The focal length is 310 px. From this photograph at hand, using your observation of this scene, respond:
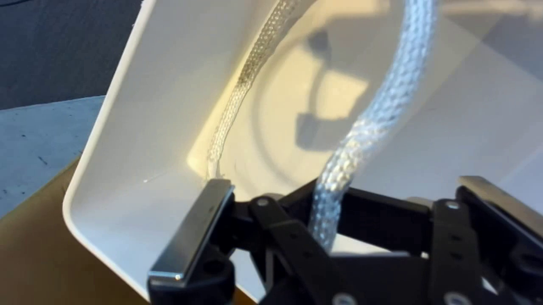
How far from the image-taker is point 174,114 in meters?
0.287

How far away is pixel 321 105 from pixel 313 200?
0.185 metres

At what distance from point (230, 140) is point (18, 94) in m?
1.418

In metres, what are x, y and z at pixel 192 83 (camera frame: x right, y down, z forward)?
(-0.070, -0.062, 0.279)

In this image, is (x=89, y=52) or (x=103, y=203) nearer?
(x=103, y=203)

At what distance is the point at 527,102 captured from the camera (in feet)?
0.851

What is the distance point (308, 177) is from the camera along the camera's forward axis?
12.98 inches

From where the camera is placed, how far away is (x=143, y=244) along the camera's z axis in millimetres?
262

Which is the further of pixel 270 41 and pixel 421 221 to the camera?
pixel 270 41

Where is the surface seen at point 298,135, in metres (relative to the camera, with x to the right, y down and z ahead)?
(0.029, -0.018, 0.321)

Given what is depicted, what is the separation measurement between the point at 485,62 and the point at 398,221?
209mm

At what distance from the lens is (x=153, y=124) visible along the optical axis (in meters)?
0.268

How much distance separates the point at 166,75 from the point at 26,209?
0.202 meters

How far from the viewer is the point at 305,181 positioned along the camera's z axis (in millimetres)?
332

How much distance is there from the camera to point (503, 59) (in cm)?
25.6

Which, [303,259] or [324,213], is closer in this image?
[303,259]

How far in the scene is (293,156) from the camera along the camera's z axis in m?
0.329
